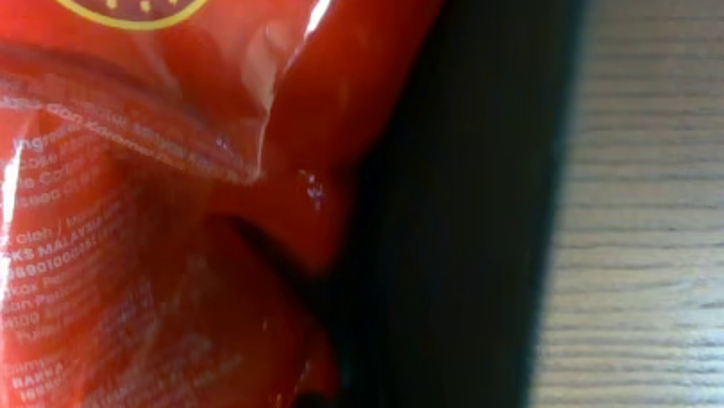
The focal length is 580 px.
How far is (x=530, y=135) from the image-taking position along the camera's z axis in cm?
13.1

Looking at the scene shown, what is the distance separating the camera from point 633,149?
5.38 inches

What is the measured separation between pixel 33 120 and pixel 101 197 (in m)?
0.013

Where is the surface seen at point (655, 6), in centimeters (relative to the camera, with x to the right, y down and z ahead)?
(6.2, -4.2, 12.8)

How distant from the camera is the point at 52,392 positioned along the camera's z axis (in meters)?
0.084

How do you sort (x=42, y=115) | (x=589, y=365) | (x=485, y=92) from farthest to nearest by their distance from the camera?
(x=589, y=365) → (x=485, y=92) → (x=42, y=115)

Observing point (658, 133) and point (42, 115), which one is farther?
point (658, 133)

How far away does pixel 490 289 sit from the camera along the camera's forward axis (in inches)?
5.50

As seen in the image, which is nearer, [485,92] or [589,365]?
[485,92]

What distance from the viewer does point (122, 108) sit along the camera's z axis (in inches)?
3.07

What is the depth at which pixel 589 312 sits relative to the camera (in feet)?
0.483

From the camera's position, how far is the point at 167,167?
0.273 feet

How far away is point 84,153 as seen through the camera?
3.04 inches

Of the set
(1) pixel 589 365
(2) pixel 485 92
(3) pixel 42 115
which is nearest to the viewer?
(3) pixel 42 115

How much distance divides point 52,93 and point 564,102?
102 millimetres

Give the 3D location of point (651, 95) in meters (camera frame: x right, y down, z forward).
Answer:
(0.064, -0.024, 0.134)

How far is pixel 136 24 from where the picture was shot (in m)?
0.076

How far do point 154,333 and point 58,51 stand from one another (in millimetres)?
44

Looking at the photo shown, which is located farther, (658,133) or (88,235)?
(658,133)

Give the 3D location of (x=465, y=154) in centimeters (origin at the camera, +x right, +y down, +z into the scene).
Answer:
(2.3, -1.1, 13.1)

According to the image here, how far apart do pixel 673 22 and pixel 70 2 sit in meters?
0.119

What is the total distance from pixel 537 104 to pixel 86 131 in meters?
0.092

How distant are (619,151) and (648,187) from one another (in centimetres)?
1.2
